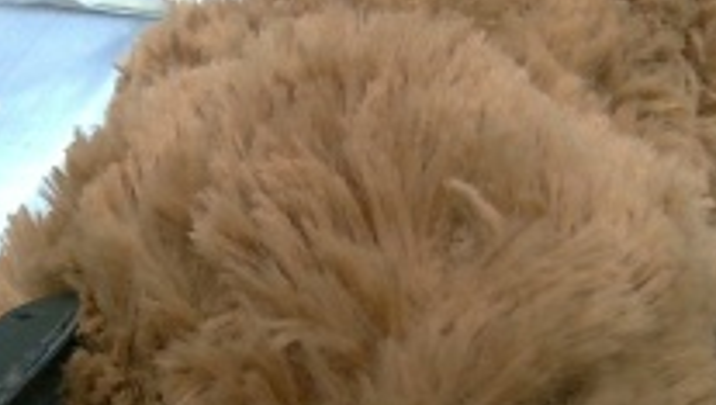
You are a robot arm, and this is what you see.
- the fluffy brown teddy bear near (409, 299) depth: 8 cm
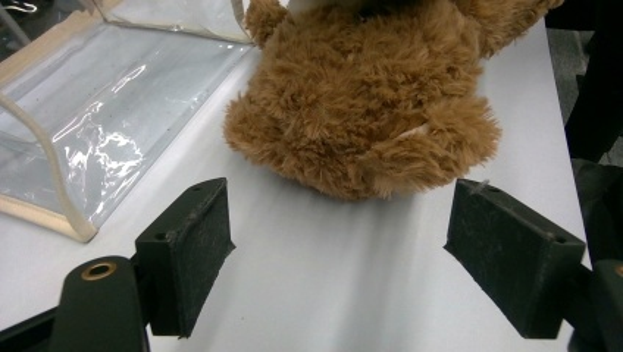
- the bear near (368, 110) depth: 14 cm
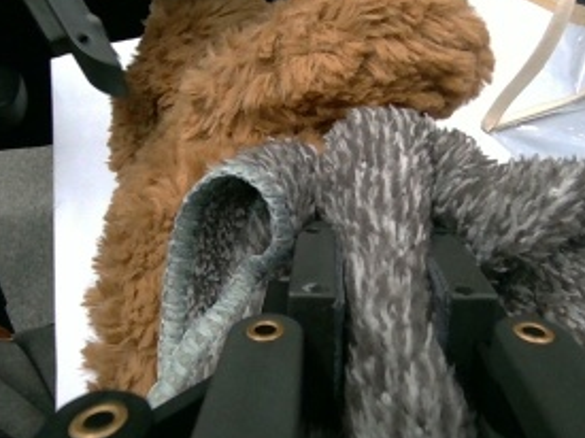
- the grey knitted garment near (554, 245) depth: 9 cm
